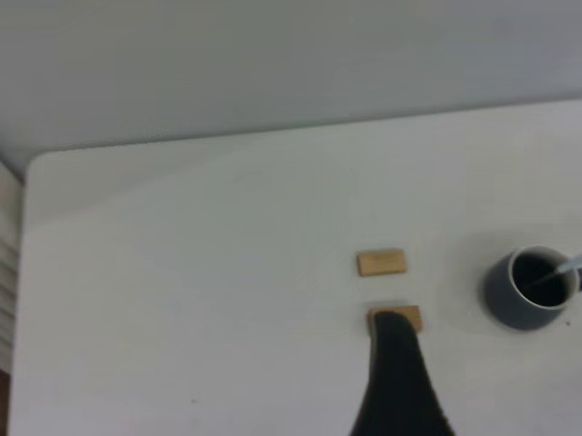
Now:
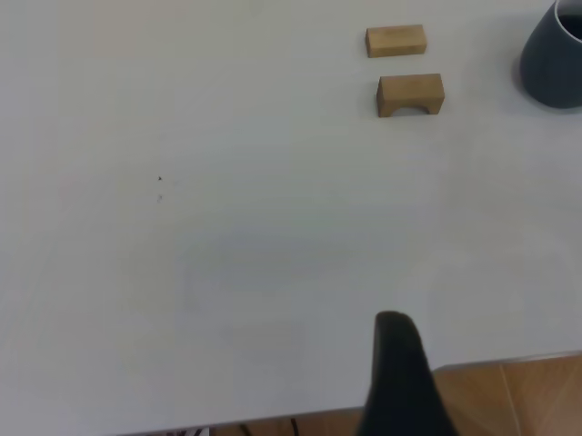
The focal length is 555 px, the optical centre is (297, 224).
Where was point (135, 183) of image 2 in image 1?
[173, 408]
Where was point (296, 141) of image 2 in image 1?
[303, 362]
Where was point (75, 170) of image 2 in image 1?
[124, 396]
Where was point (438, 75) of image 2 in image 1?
[417, 307]
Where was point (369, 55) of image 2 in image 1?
[360, 274]
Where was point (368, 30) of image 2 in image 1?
[359, 254]
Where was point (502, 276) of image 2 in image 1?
out of view
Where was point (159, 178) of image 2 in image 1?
[192, 402]
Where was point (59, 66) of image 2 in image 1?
[105, 293]
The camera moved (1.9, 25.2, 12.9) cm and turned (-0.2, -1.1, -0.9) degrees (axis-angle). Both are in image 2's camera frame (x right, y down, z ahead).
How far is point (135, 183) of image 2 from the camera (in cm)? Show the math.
In image 1: (173, 408)
Lens distortion: small
Corrected for the turn = (173, 408) rotated by (0.2, 1.1, 0.9) degrees = (181, 403)
Disparity in y = 403 - 183 = 220 px
Pixels from centre = 403 - 224 = 179 px
Depth = (focal length × move down - pixels from centre × move ahead) / disparity = (555 × 25.2 - 179 × 12.9) / 220 = (13986 - 2309.1) / 220 = 11676.9 / 220 = 53.1 cm
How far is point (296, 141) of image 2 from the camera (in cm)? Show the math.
In image 1: (303, 362)
Lens distortion: small
Corrected for the turn = (303, 362) rotated by (0.2, 1.1, 0.9) degrees = (311, 360)
Disparity in y = 360 - 141 = 219 px
Pixels from centre = 360 - 224 = 136 px
Depth = (focal length × move down - pixels from centre × move ahead) / disparity = (555 × 25.2 - 136 × 12.9) / 219 = (13986 - 1754.4) / 219 = 12231.6 / 219 = 55.9 cm
